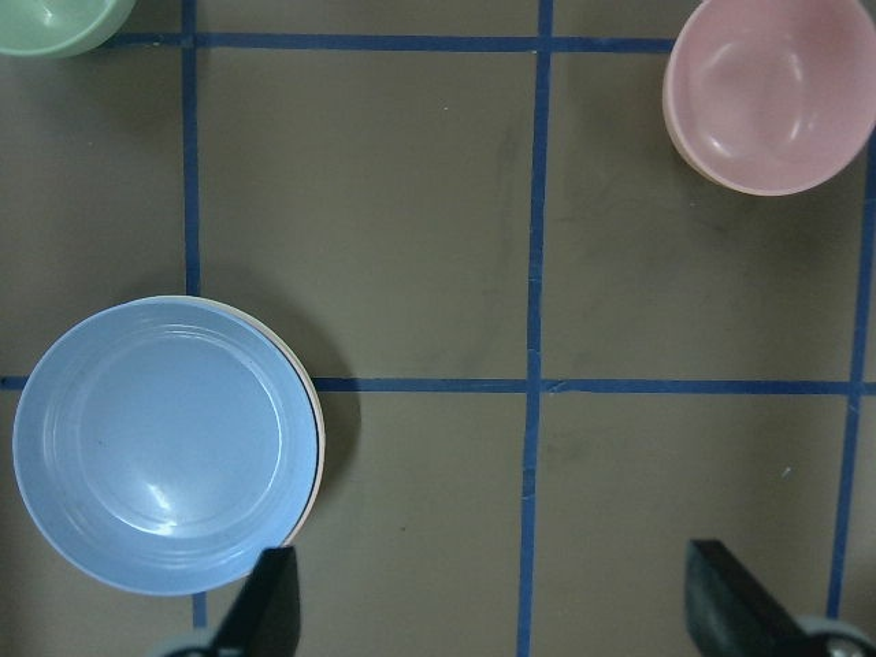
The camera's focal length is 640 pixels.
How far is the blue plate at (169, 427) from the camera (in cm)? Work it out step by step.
Physical size ≈ 20.6 cm
Opposite edges: (60, 551), (271, 340)
Size in the image = sqrt((271 - 60)^2 + (551 - 340)^2) = 298 px
Depth = focal length * physical size / size in the image = 640 * 20.6 / 298 = 44.2 cm
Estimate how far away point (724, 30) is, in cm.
42.7
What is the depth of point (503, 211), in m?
0.449
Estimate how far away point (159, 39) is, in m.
0.436
